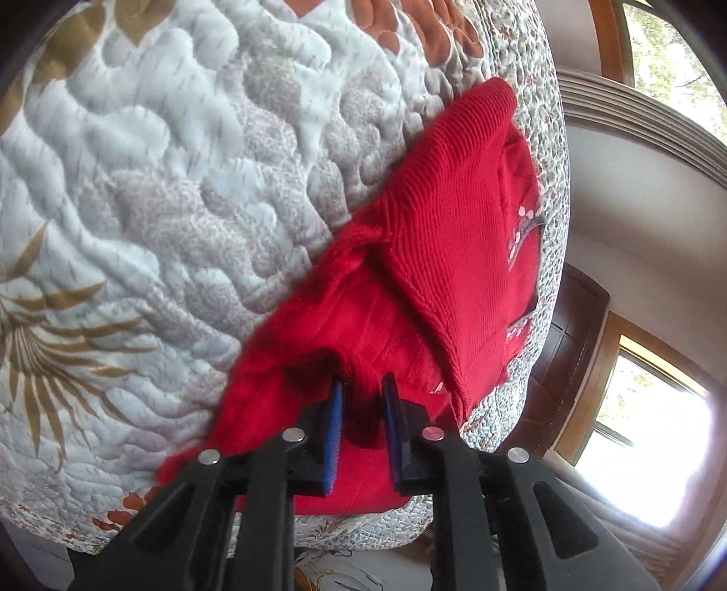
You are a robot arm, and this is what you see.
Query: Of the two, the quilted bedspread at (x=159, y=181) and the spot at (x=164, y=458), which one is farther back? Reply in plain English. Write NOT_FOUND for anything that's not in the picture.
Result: Out of the quilted bedspread at (x=159, y=181) and the spot at (x=164, y=458), the one further from the camera is the spot at (x=164, y=458).
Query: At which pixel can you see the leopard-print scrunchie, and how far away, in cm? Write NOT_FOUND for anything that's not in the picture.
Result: NOT_FOUND
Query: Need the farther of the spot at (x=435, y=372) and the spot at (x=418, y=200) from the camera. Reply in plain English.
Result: When the spot at (x=435, y=372) and the spot at (x=418, y=200) are compared by camera distance, the farther is the spot at (x=435, y=372).
